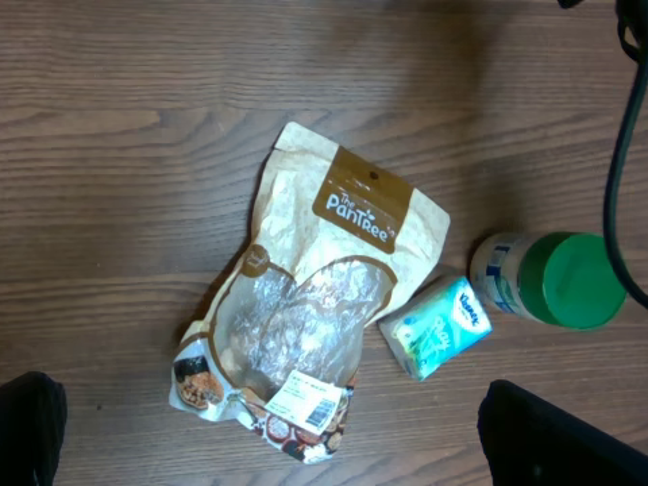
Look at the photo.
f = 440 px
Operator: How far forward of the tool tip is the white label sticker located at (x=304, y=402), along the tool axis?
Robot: 155 millimetres
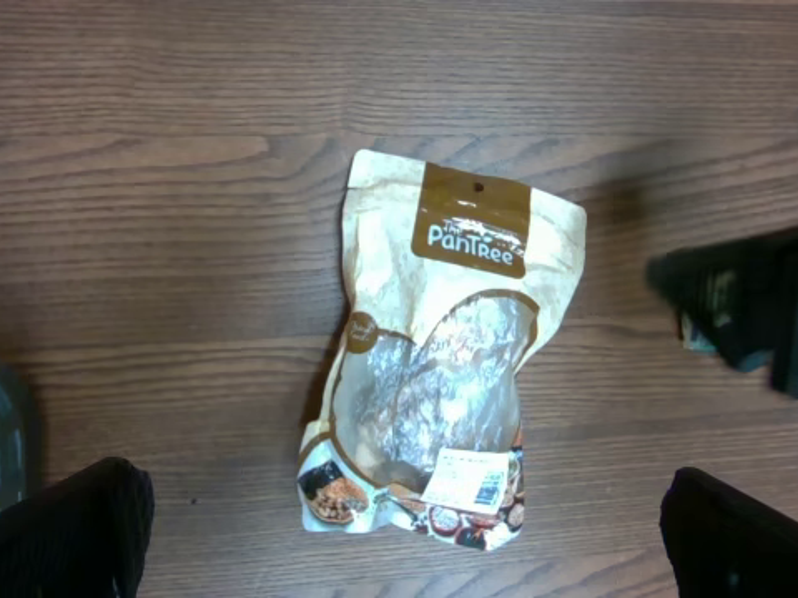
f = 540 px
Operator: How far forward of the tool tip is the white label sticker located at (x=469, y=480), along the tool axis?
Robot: 163 millimetres
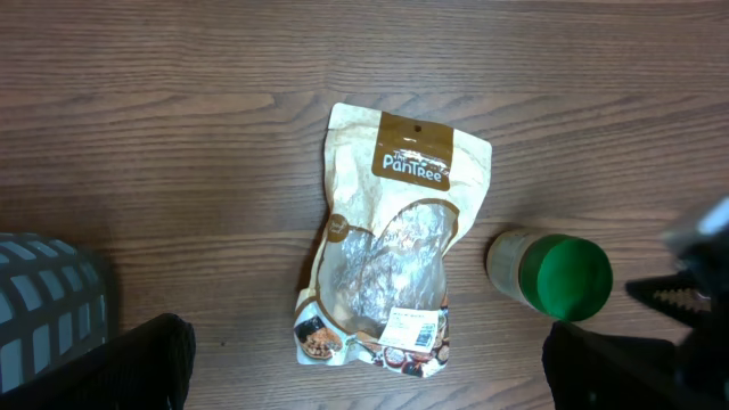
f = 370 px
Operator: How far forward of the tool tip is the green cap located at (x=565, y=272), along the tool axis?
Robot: 154 millimetres
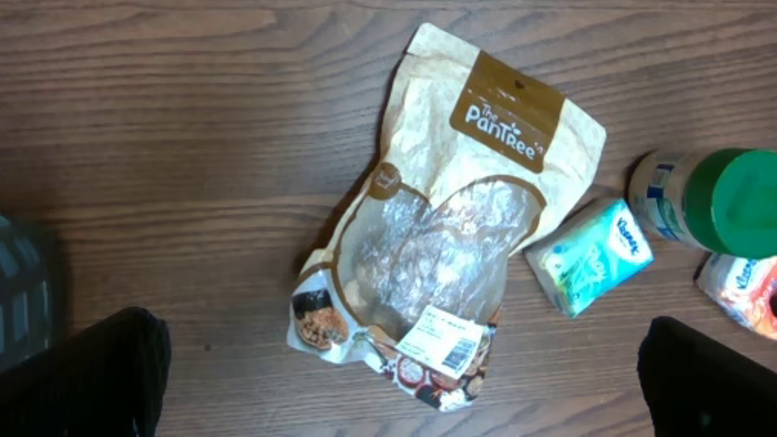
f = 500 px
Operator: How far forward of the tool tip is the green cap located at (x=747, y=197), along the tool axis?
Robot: 179 millimetres
